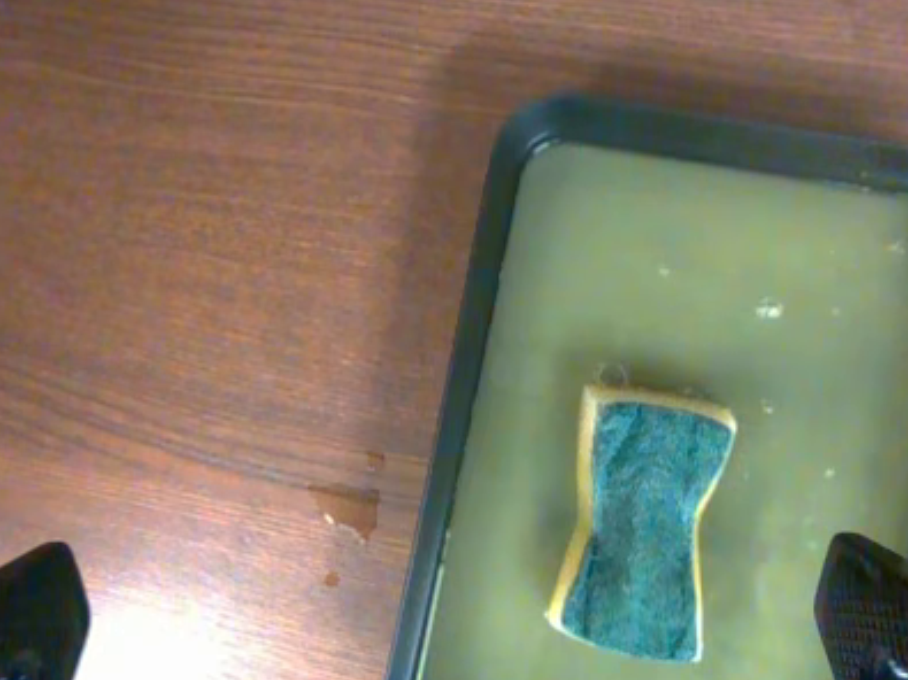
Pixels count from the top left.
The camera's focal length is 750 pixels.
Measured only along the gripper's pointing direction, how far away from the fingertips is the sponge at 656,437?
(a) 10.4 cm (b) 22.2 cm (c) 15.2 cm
c
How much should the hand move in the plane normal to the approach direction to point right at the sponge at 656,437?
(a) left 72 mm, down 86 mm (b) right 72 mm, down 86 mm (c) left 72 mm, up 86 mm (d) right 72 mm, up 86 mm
b
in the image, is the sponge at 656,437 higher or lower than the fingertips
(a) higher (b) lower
a
